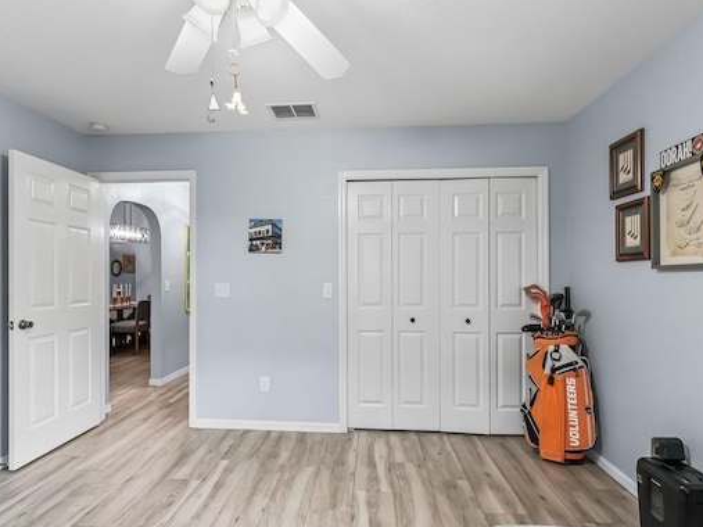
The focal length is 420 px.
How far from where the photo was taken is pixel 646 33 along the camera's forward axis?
2.17 metres

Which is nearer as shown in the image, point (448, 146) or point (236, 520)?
point (236, 520)

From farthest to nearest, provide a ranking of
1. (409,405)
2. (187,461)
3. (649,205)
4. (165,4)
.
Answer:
(409,405) → (187,461) → (649,205) → (165,4)

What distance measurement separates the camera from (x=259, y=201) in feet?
11.4

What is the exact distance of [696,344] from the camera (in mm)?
1977

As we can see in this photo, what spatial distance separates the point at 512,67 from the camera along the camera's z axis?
2487 mm

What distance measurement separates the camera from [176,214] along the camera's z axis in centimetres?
537

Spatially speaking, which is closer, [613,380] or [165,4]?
[165,4]

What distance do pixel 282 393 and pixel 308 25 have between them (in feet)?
8.81

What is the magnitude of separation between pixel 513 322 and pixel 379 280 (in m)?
1.10

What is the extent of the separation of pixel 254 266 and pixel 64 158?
1722 mm

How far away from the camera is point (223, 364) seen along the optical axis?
343 cm

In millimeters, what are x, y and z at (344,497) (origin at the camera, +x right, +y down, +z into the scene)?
(-41, 1331, 2344)

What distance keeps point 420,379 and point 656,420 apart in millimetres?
1552

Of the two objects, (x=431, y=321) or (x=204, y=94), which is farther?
(x=431, y=321)

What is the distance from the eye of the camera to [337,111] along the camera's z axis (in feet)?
10.2

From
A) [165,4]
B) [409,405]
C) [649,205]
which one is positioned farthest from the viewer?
[409,405]

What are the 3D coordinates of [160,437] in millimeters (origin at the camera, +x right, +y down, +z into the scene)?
(-1494, 1360, 3204)

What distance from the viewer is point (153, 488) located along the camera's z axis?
2414mm

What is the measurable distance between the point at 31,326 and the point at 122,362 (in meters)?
3.69

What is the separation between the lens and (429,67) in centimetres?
248

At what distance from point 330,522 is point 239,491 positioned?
632 mm

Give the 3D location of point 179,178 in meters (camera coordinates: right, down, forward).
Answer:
(-1.43, -0.70, 3.52)
